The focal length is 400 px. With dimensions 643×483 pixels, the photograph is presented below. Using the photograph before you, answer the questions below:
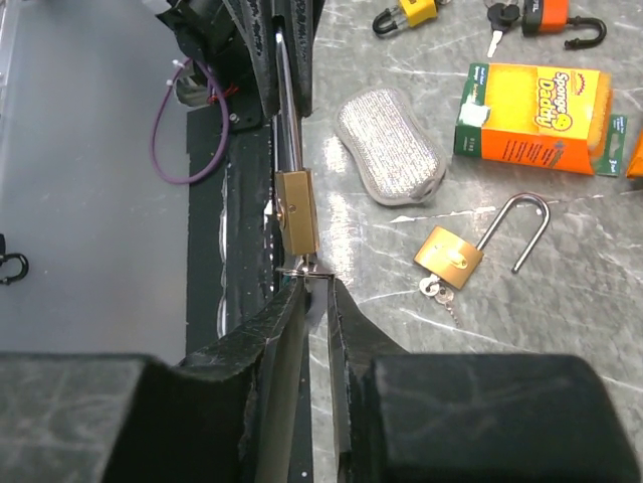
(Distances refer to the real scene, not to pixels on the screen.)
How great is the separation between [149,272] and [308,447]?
0.29 m

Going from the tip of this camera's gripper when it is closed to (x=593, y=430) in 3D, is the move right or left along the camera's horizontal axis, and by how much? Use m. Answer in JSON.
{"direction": "right", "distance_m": 0.026}

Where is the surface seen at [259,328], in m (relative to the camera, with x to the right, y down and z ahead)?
(-0.017, 0.022, 0.096)

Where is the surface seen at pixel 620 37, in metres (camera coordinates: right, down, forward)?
(0.314, -0.217, 0.421)

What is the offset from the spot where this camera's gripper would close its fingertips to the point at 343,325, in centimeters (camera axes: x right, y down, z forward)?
(0.9, 0.2, -5.3)

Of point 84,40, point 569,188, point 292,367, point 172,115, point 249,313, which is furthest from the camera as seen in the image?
point 84,40

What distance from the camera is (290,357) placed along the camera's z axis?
0.11 meters

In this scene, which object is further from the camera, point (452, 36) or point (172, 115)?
point (172, 115)

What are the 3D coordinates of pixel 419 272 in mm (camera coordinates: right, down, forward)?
(97, 35, 424)

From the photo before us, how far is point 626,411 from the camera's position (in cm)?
34.6

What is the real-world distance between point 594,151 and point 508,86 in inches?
3.87

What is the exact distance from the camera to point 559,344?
372mm

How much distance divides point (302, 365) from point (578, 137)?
0.35m

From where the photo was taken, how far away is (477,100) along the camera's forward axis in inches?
14.92

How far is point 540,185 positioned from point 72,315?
0.60m

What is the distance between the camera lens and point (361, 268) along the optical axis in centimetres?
44.2

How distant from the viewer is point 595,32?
42.9 cm

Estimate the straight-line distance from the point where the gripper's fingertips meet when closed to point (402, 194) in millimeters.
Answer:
304

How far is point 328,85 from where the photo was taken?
0.51 metres

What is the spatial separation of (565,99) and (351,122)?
219 millimetres

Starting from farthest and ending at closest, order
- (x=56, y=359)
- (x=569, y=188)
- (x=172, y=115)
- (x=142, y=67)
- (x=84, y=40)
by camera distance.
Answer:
(x=84, y=40)
(x=142, y=67)
(x=172, y=115)
(x=569, y=188)
(x=56, y=359)

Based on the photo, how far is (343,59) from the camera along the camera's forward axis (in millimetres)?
512

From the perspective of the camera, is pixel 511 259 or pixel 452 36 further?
pixel 452 36

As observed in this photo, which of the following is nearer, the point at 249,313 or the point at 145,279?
the point at 249,313

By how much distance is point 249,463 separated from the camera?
2.74 inches

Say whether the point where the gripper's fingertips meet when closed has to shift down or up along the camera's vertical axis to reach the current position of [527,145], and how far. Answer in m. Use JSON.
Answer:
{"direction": "up", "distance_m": 0.108}

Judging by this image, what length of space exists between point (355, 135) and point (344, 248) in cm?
13.2
